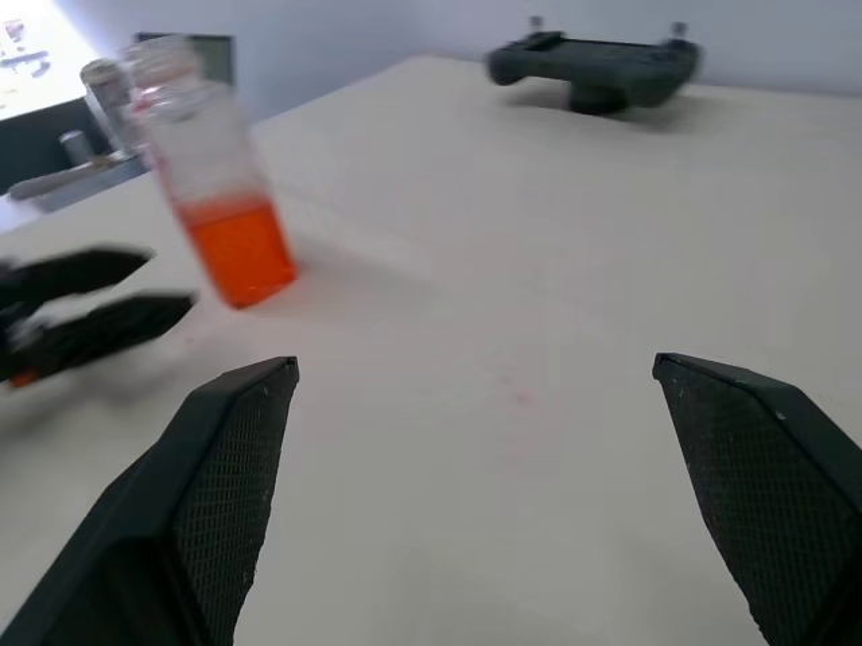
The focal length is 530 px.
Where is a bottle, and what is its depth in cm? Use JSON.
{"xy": [210, 178], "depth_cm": 31.6}
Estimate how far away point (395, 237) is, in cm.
39.1
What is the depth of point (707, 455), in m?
0.085
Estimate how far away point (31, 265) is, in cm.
28.1
